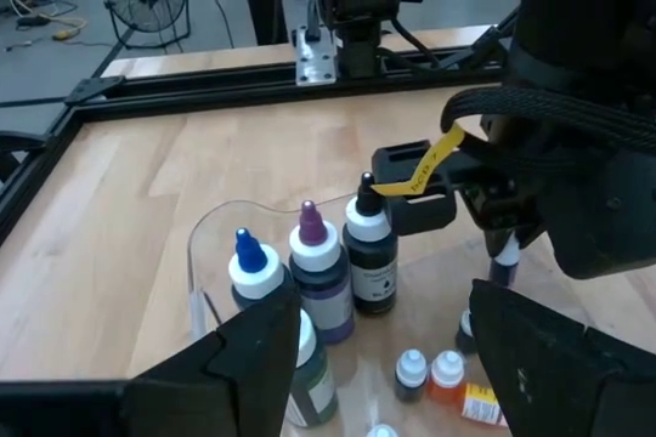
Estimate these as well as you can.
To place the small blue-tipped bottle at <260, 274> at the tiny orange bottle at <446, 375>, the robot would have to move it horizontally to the right in the image.
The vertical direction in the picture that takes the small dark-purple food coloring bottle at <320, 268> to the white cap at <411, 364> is down.
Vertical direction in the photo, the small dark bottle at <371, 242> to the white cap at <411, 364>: down.
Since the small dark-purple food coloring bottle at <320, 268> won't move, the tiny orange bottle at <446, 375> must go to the left in the image to meet it.
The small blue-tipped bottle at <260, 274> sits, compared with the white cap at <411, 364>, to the left in the photo.
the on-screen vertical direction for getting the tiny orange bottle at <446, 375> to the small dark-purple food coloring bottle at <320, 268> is up
